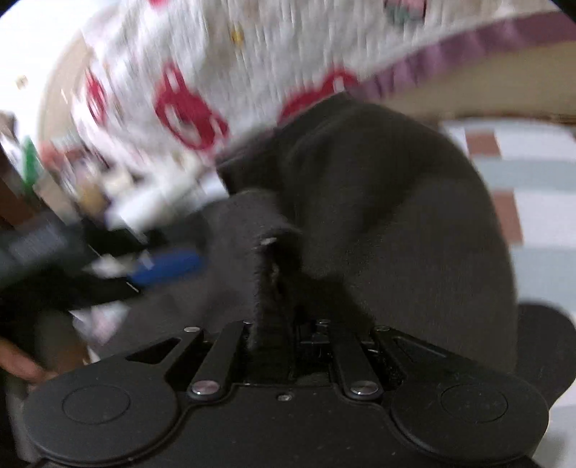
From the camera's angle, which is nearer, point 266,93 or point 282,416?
point 282,416

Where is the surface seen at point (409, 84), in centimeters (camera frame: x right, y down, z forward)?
(18.1, -24.6, 30.5)

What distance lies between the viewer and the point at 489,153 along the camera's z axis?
24.6 centimetres

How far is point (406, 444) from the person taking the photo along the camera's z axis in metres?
0.041

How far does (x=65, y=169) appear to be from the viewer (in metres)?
0.751

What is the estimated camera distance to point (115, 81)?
23.04 inches

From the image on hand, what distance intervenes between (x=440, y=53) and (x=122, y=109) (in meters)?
0.873

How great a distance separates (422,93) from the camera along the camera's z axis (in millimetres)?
308

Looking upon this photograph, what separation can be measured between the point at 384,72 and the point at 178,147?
0.600m

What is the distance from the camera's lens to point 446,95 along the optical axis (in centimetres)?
29.2

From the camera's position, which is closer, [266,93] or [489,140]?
[489,140]

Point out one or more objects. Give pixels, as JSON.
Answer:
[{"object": "sweater", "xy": [378, 201]}]

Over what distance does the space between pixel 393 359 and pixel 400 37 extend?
39.5 cm

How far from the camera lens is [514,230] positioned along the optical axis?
17.9 cm

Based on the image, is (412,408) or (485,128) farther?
(485,128)

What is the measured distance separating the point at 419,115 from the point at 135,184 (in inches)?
33.65

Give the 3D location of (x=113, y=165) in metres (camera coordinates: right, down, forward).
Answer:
(-0.651, -0.340, 0.848)

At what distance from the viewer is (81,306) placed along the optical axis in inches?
7.62
